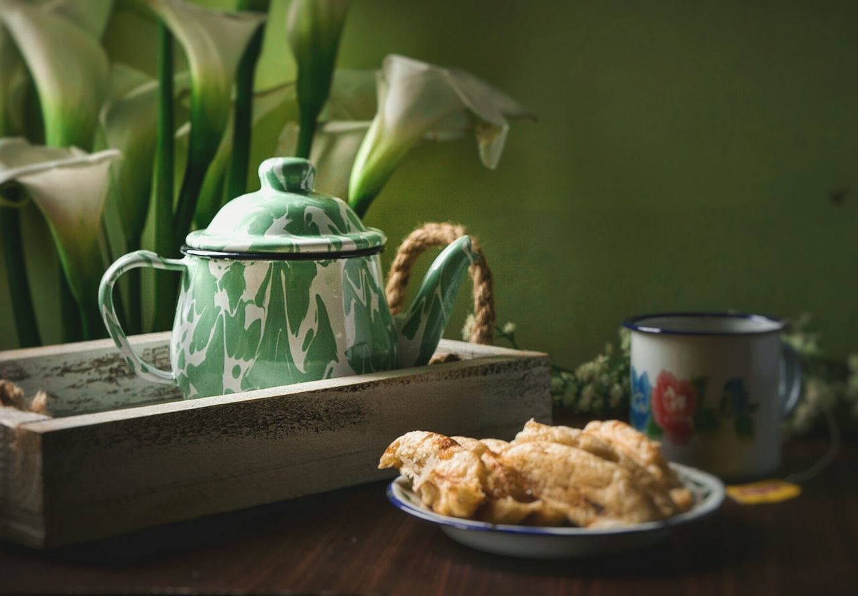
From the viewpoint of this photo, the white plate is 66.4 centimetres away.
From the viewpoint of this photo, the braided rope @ (474, 270) is 97.6 centimetres away.
Of the enamel mug and the point at (824, 54), the shallower in depth is the enamel mug.
